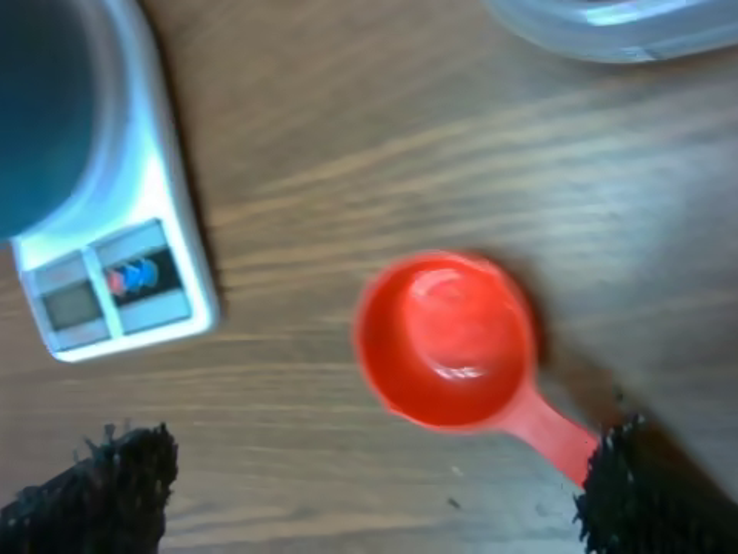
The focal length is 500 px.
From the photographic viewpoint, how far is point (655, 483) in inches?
2.78

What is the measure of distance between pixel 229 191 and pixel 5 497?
1.215 ft

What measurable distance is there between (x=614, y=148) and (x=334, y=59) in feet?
0.405

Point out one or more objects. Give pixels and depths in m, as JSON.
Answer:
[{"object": "round red scoop", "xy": [446, 339], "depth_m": 0.186}]

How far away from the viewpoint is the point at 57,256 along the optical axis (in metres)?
0.308

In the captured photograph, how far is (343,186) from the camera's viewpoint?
223mm

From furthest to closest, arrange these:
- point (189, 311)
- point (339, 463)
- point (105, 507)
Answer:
point (189, 311)
point (339, 463)
point (105, 507)

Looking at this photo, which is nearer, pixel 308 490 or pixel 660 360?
pixel 660 360

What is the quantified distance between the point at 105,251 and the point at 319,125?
148mm

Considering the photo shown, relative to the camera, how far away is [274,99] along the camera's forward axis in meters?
0.238

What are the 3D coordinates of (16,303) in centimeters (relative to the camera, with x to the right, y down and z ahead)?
(-26.8, 2.0, 38.6)

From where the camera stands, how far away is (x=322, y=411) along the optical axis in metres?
0.242

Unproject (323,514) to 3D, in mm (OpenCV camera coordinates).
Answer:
(-22, 118, 249)

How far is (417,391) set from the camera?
0.612ft

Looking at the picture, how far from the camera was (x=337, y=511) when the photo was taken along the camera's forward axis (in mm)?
244

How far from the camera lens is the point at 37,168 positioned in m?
0.225

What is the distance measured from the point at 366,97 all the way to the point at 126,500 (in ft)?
0.584

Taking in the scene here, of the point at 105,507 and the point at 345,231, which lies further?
the point at 345,231
